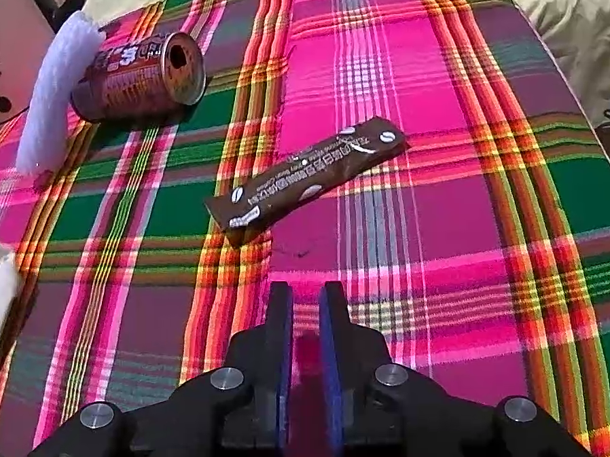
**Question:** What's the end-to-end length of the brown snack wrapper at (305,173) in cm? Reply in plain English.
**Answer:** The length of the brown snack wrapper at (305,173) is about 9.2 cm.

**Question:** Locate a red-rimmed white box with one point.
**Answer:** This image doesn't seem to have a red-rimmed white box in it.

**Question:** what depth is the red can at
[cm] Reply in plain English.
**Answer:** Judging by eye, the red can is 22.2 cm from the camera.

